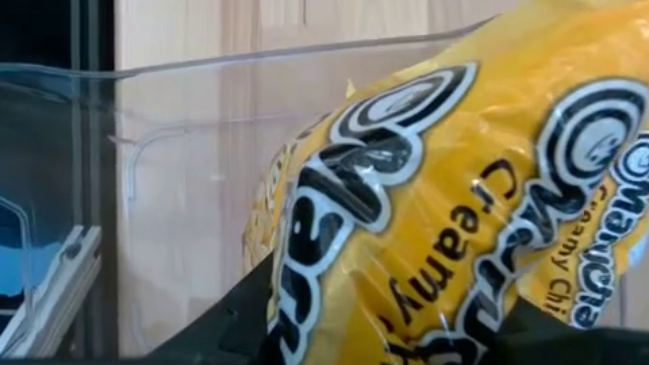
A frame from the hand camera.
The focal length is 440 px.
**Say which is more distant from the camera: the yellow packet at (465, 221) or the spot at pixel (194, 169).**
the spot at pixel (194, 169)

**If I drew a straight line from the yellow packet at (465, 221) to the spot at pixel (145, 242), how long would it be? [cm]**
approximately 23.2 cm

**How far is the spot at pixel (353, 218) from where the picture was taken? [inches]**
approximately 2.4 in

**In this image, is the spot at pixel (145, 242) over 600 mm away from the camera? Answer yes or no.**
no

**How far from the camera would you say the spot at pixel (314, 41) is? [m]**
approximately 0.241 m

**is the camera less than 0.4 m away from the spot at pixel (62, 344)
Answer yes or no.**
yes

